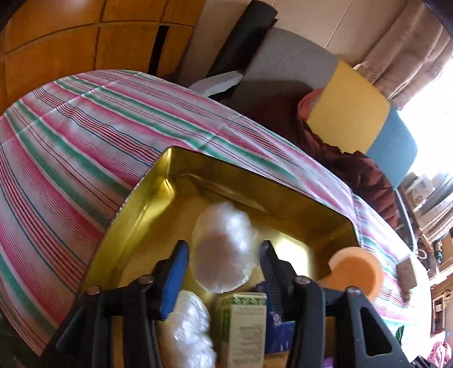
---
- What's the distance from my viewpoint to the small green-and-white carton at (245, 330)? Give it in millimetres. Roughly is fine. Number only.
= 105
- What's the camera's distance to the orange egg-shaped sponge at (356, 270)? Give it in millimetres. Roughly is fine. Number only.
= 131
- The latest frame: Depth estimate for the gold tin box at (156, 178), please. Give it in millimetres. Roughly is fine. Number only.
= 185
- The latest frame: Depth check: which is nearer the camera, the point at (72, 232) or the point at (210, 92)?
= point at (72, 232)
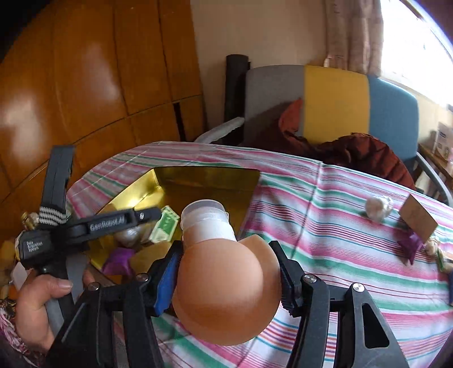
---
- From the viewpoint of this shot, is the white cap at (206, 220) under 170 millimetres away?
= yes
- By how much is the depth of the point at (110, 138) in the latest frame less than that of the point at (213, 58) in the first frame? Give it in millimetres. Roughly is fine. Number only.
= 244
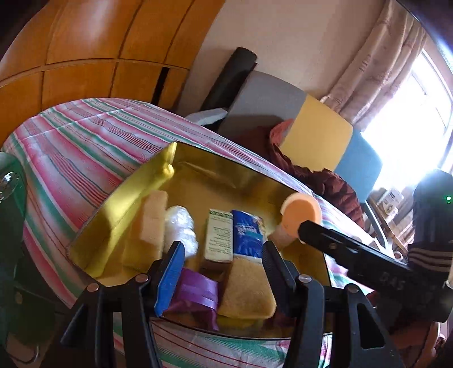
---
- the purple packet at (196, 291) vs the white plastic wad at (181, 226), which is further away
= white plastic wad
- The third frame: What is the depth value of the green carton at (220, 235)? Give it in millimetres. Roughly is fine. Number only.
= 191
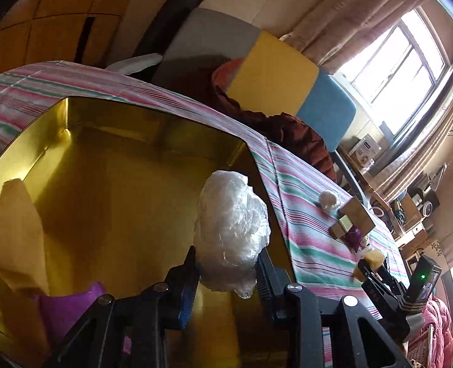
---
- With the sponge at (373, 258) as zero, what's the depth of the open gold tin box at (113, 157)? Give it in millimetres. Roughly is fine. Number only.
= -49
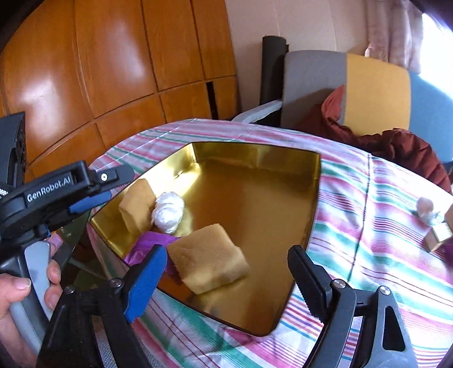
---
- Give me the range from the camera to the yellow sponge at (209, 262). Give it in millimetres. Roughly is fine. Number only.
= 144
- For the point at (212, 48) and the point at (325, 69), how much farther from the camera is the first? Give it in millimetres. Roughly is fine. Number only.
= 294
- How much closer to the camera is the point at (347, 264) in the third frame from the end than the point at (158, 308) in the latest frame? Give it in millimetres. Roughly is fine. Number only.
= 64
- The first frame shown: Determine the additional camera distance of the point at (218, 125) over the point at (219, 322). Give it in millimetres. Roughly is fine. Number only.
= 219
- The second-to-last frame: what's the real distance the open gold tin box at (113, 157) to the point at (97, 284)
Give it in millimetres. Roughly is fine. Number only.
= 154
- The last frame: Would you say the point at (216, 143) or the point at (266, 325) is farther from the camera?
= point at (216, 143)
